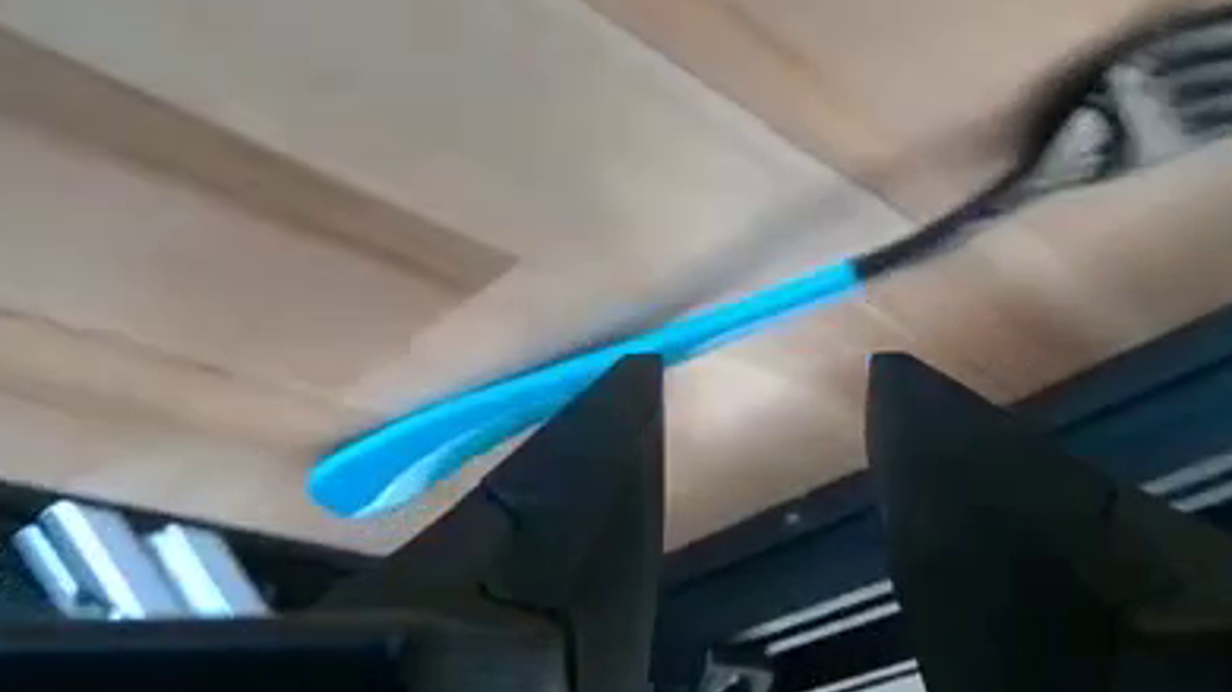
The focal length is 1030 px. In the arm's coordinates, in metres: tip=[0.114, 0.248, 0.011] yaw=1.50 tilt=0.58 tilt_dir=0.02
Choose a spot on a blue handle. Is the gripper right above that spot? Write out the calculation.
Blue handle: pixel (399, 456)
Going straight down, the gripper lands at: (767, 283)
Error right in the picture ≈ -0.049 m
Error up in the picture ≈ -0.035 m
Picture right, in the arm's axes = (cos(yaw), sin(yaw)) = (cos(1.50), sin(1.50)) = (0.071, 0.997)
Picture up, in the arm's axes = (-sin(yaw), cos(yaw)) = (-0.997, 0.071)
Move = error right * picture right + error up * picture up = -0.049 * (0.071, 0.997) + (-0.035) * (-0.997, 0.071) = (0.031, -0.051) m
New position = tip + move = (0.114, 0.248) + (0.031, -0.051) = (0.145, 0.197) m
Length of the move = sqrt(0.031^2 + (-0.051)^2) = 0.060 m
Lined up (within 0.02 m)? 0.060 >= 0.02, so no
